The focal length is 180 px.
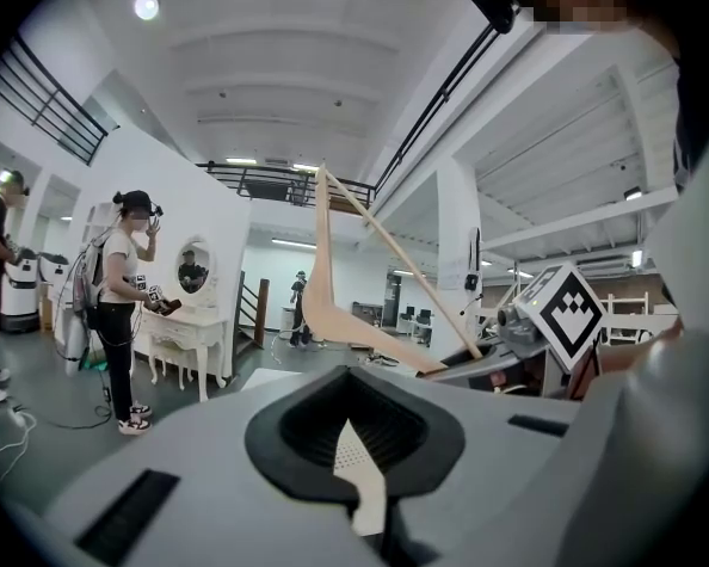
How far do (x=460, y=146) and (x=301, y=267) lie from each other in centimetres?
425.8

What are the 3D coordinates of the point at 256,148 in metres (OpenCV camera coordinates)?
(-3.493, -4.849, 5.033)

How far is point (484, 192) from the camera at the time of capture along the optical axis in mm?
1897

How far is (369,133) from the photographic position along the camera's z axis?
14.591ft

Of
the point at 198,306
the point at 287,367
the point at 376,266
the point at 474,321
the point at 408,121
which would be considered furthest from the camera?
the point at 376,266

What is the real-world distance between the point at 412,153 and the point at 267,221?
9.446ft

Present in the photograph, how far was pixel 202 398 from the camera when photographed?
1.150 metres

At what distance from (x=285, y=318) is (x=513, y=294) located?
13.340 feet

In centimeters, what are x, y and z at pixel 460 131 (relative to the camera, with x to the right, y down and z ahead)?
(87.2, -123.1, 108.9)

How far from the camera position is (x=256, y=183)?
337.1 cm

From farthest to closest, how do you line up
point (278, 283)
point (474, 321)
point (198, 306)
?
point (278, 283) > point (198, 306) > point (474, 321)

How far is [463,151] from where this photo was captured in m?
1.128

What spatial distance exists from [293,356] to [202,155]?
7.105 metres

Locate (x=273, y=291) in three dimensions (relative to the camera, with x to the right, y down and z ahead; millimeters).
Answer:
(-2103, 222, 4458)

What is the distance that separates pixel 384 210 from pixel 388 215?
7.39 inches

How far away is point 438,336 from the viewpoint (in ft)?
4.115

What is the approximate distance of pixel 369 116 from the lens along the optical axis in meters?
3.878

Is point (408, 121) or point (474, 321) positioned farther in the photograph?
point (408, 121)

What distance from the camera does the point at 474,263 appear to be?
3.572ft

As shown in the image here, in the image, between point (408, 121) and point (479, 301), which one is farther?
point (408, 121)

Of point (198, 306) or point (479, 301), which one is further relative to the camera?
point (198, 306)

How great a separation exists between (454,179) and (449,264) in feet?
2.242

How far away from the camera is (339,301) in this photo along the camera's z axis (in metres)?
4.747
